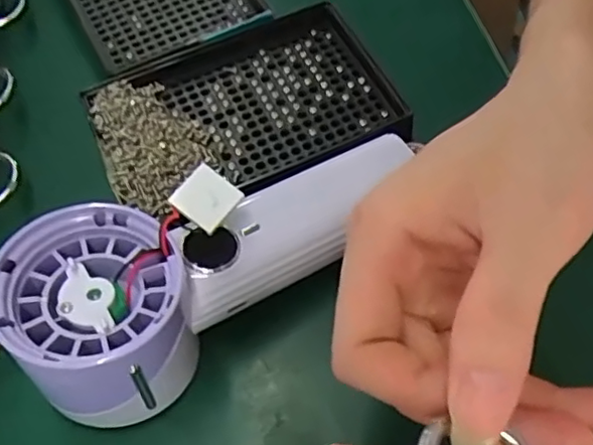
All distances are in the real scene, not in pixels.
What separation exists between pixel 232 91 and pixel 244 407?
15.7 cm

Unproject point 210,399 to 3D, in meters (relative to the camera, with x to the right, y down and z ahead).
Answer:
(-0.034, 0.071, 0.250)

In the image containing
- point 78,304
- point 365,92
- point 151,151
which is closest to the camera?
point 78,304

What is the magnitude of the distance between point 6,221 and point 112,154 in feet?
0.21

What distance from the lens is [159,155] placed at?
28.5 cm

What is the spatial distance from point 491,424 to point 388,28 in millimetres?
316

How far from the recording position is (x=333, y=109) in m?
0.31

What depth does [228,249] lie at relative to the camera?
241 millimetres

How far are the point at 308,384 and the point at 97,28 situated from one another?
225mm

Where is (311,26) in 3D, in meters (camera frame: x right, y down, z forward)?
(0.009, -0.103, 0.338)

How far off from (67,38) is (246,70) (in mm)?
108

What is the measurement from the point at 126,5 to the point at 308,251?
19.4 cm

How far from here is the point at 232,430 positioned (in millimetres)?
242

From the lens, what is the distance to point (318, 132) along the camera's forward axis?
301 mm

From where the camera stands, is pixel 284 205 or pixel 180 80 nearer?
pixel 284 205

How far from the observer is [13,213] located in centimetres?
30.6

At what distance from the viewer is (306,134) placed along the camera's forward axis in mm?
300

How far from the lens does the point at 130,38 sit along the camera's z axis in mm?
344

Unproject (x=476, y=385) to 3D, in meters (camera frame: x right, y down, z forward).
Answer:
(0.045, 0.040, 0.150)

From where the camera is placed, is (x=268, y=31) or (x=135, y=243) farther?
(x=268, y=31)

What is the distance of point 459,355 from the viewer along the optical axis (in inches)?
5.98

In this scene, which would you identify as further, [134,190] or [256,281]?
[134,190]

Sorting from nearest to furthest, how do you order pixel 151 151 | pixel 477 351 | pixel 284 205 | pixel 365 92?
pixel 477 351
pixel 284 205
pixel 151 151
pixel 365 92
